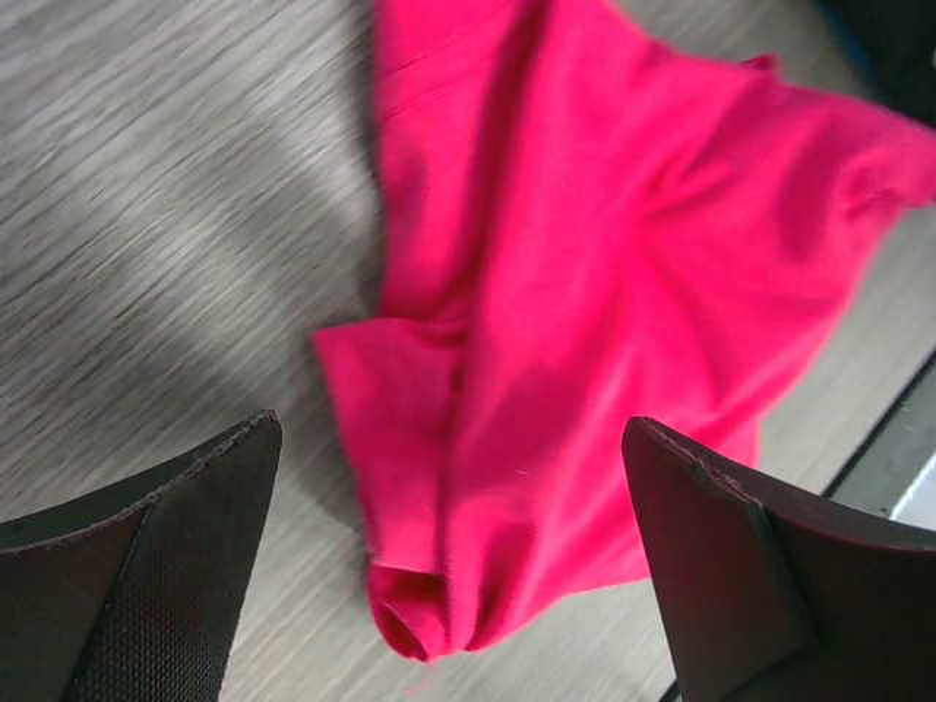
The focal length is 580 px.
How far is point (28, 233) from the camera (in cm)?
11.7
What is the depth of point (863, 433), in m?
0.400
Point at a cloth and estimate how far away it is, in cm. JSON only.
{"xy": [635, 227], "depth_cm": 17.2}
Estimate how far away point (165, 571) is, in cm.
9.0
